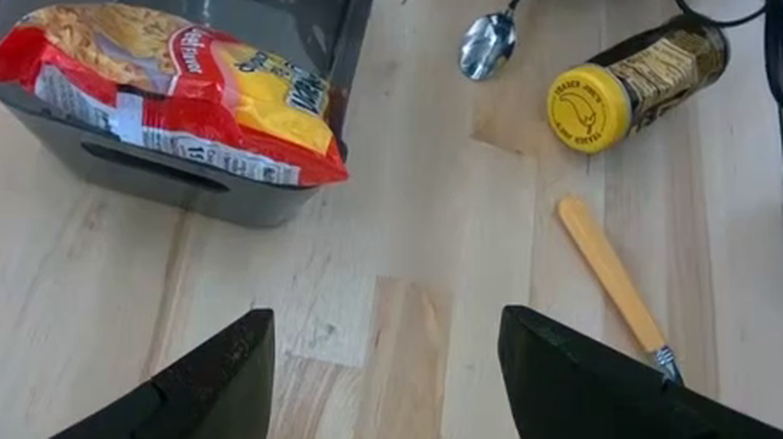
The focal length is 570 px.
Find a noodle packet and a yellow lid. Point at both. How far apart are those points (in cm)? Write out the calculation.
Noodle packet: pixel (198, 97), depth ≈ 18.1 cm
Yellow lid: pixel (587, 100), depth ≈ 31.3 cm
Difference in the image plane ≈ 18.5 cm
Depth difference = 31.3 - 18.1 = 13.2 cm
Total distance = √(difference in the image plane² + depth difference²) = √(18.5² + 13.2²) = 22.7 cm
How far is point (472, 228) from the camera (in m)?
0.315
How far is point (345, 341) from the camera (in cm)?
28.1
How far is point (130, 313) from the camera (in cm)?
26.1
